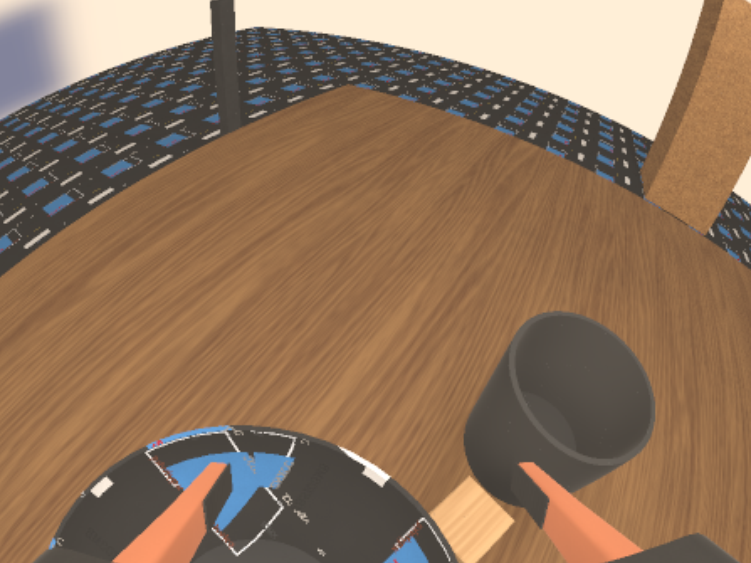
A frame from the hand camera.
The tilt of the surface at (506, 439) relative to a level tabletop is 88 deg.
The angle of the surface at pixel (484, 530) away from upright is 90 deg.
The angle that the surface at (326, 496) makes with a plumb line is 36 deg.
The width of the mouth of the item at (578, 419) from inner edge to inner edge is 8.2 cm.
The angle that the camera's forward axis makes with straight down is 46 deg.
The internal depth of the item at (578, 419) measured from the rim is 7.4 cm.
